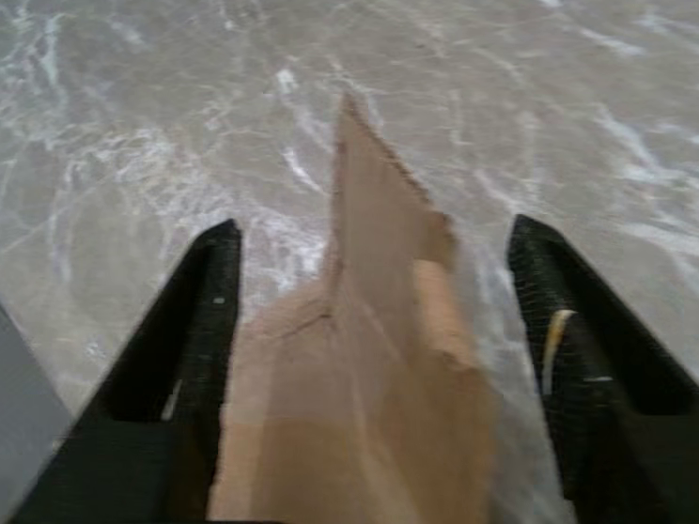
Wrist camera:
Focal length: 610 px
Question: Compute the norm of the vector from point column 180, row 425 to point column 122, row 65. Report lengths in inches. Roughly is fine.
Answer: Close to 9 in.

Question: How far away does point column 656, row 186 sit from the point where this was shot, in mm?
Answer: It's roughly 163 mm from the lens.

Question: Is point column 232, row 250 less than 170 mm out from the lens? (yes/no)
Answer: Yes.

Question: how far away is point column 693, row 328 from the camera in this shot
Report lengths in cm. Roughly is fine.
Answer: The depth is 14 cm.

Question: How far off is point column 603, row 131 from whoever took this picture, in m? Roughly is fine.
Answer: Maybe 0.18 m.

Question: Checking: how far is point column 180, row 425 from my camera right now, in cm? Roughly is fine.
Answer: The camera is 7 cm from point column 180, row 425.

